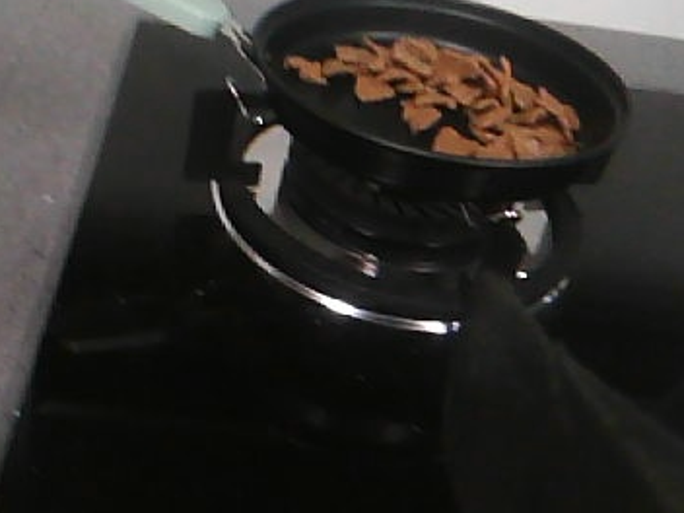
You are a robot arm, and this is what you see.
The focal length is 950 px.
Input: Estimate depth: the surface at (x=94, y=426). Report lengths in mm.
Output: 338 millimetres
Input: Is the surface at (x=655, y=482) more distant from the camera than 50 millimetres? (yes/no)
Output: yes
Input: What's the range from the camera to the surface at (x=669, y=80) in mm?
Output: 668 millimetres
